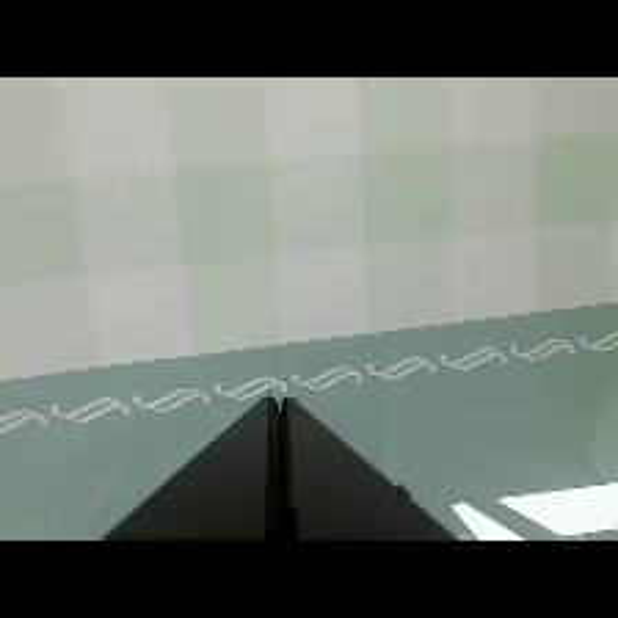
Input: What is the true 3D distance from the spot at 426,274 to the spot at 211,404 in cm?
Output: They're about 11.3 cm apart.
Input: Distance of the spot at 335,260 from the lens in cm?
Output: It's roughly 29.0 cm from the lens.
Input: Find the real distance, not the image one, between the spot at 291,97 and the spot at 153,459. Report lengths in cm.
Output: ~16.8 cm
